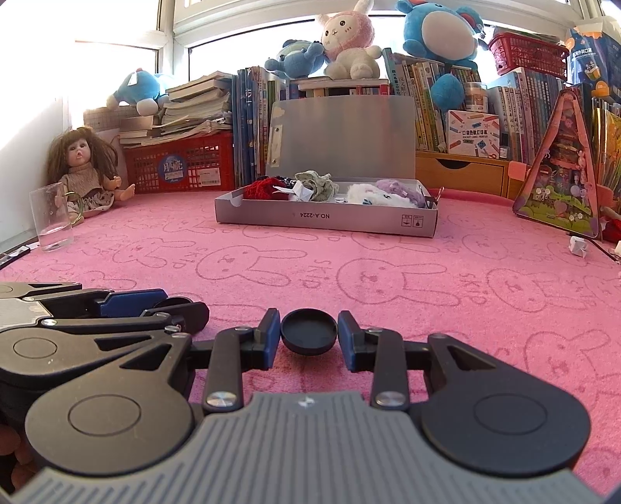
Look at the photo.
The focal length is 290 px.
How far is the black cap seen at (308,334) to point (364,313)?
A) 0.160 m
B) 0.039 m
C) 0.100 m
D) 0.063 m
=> D
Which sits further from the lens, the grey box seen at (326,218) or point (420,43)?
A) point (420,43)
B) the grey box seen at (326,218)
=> A
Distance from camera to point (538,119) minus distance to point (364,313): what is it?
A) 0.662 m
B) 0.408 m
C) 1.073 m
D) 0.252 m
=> D
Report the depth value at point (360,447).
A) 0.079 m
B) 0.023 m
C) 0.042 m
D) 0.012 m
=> C
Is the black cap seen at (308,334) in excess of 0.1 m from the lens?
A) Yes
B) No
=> A
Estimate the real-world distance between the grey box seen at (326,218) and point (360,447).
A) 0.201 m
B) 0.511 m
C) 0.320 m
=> C
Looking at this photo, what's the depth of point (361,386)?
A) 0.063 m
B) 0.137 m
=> B
